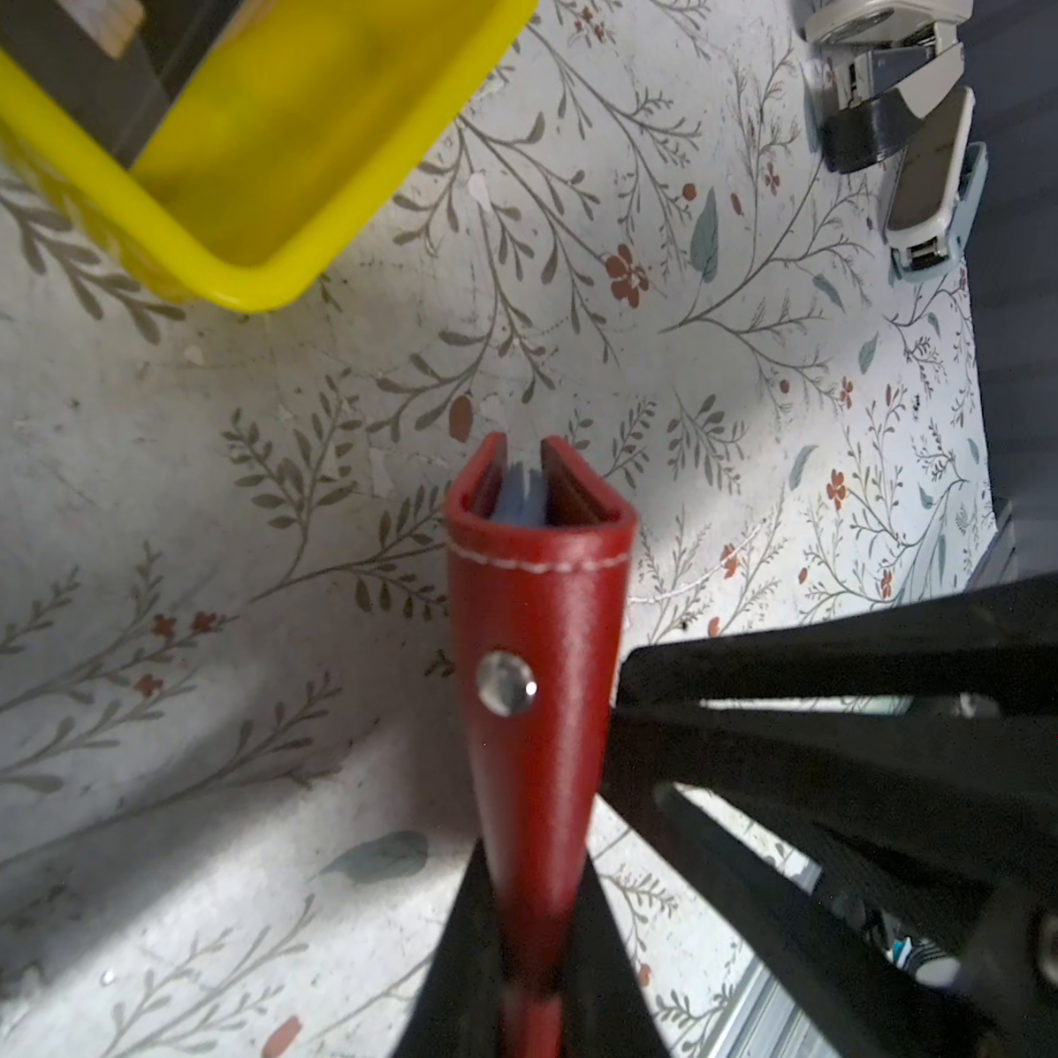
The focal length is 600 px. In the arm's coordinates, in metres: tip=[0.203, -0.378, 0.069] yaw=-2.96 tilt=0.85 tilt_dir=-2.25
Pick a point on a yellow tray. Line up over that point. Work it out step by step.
Yellow tray: at (270, 126)
Spot straight below the gripper: (376, 780)
Gap right in the image ≈ -0.027 m
Gap up in the image ≈ 0.126 m
Image right, in the arm's axes = (cos(yaw), sin(yaw)) = (cos(-2.96), sin(-2.96)) = (-0.984, -0.181)
Image up, in the arm's axes = (-sin(yaw), cos(yaw)) = (0.181, -0.984)
Move = gap right × image right + gap up × image up = -0.027 × (-0.984, -0.181) + 0.126 × (0.181, -0.984) = (0.049, -0.119) m
New position = tip + move = (0.203, -0.378) + (0.049, -0.119) = (0.252, -0.497) m
Length of the move = √(0.049² + (-0.119)²) = 0.129 m
Already lined up (within 0.02 m)? 0.129 ≥ 0.02, so no
